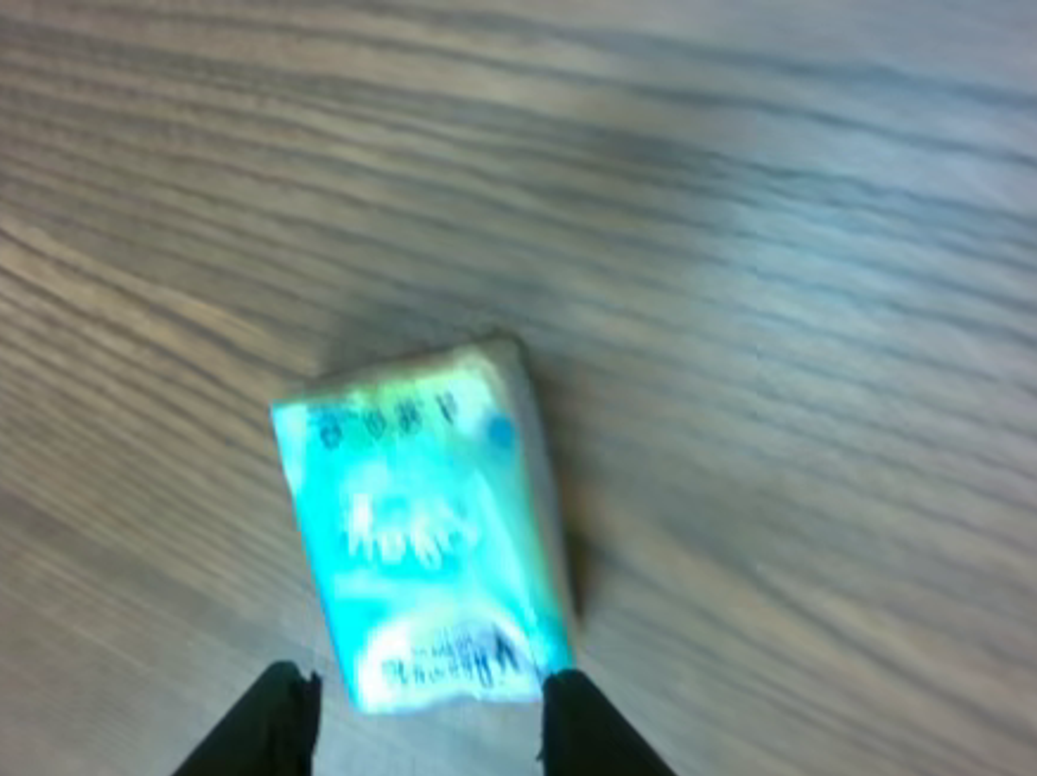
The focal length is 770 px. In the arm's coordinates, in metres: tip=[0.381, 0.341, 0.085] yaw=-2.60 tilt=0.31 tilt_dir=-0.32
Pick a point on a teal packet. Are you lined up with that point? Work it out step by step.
Teal packet: at (414, 454)
Where the gripper would land: (509, 543)
Error right in the image ≈ -0.019 m
Error up in the image ≈ 0.017 m
Image right, in the arm's axes = (cos(yaw), sin(yaw)) = (cos(-2.60), sin(-2.60)) = (-0.857, -0.516)
Image up, in the arm's axes = (-sin(yaw), cos(yaw)) = (0.516, -0.857)
Move = error right · image right + error up · image up = -0.019 · (-0.857, -0.516) + 0.017 · (0.516, -0.857) = (0.025, -0.005) m
New position = tip + move = (0.381, 0.341) + (0.025, -0.005) = (0.406, 0.336) m
Length of the move = √(0.025² + (-0.005)²) = 0.025 m
Lined up (within 0.02 m)? 0.025 ≥ 0.02, so no
